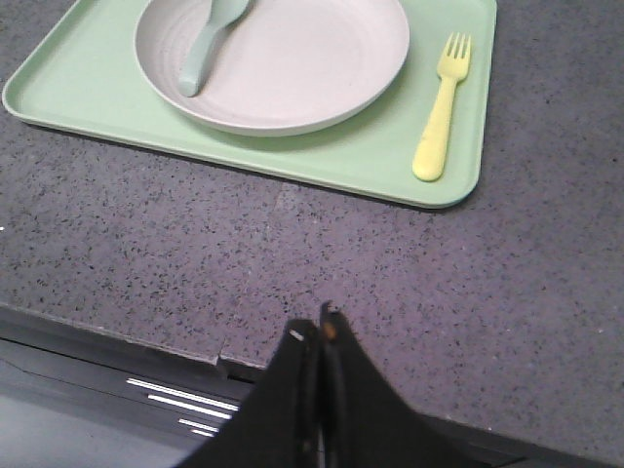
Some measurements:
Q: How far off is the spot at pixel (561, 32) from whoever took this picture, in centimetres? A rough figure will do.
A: I'd estimate 44 cm.
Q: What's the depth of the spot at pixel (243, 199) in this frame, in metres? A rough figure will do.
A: About 0.34 m from the camera.
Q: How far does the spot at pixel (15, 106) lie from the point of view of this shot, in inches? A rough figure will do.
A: 15 in, roughly.
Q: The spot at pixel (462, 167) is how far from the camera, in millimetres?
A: The camera is 354 mm from the spot at pixel (462, 167).
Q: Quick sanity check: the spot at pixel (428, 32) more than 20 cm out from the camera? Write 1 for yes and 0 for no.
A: 1
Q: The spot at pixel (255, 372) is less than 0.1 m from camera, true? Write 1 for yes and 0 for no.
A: 0
